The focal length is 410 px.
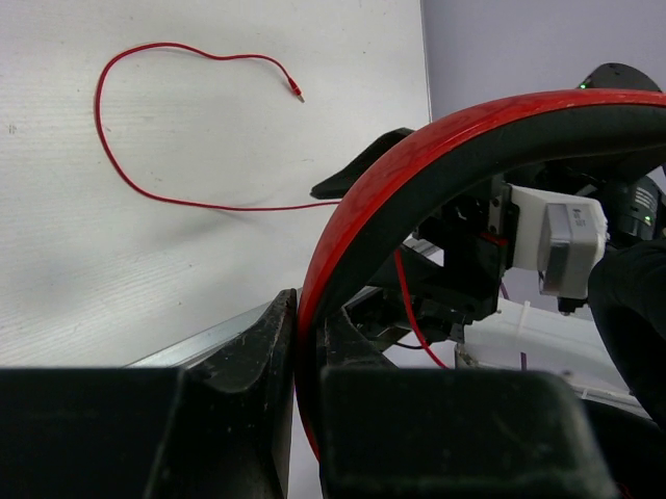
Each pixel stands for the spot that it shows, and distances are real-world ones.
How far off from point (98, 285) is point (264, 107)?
0.257m

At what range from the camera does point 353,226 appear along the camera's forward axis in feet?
0.336

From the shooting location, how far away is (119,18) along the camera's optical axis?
33.7cm

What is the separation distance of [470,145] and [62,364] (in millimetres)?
349

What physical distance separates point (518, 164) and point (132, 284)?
1.118ft

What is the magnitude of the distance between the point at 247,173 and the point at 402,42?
40.6 cm

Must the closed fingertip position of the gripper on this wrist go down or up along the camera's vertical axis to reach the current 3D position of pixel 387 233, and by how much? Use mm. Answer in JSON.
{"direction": "up", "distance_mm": 22}

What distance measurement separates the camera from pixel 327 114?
54.0 centimetres

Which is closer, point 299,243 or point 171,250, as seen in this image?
point 171,250

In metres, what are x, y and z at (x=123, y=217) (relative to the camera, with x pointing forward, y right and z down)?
(0.349, -0.173, -0.031)

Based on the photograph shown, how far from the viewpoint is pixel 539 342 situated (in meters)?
0.501

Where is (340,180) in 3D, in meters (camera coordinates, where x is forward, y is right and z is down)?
(0.286, 0.011, -0.051)

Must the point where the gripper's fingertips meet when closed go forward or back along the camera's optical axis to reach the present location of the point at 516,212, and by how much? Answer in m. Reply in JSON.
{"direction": "forward", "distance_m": 0.101}

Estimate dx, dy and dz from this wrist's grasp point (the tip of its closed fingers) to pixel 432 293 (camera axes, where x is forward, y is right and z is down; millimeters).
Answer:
(155, 85, 13)

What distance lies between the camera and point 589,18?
0.628 m

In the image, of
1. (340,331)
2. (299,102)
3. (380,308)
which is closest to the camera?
(340,331)

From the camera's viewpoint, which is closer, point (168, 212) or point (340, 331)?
point (340, 331)

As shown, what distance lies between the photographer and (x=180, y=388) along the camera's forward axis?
0.126 ft

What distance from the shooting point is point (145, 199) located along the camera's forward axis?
36.2 cm

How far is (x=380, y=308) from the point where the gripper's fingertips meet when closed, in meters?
0.505

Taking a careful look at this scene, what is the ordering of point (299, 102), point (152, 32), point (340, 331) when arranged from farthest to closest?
point (299, 102)
point (152, 32)
point (340, 331)

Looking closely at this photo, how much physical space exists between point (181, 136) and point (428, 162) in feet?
1.120

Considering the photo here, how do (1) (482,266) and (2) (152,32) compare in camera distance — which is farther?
(2) (152,32)

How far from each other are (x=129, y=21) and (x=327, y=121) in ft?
0.856

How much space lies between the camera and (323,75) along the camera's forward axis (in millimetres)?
530

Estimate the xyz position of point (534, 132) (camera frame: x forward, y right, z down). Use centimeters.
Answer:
(9.7, 5.0, -2.9)

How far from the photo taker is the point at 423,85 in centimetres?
72.9
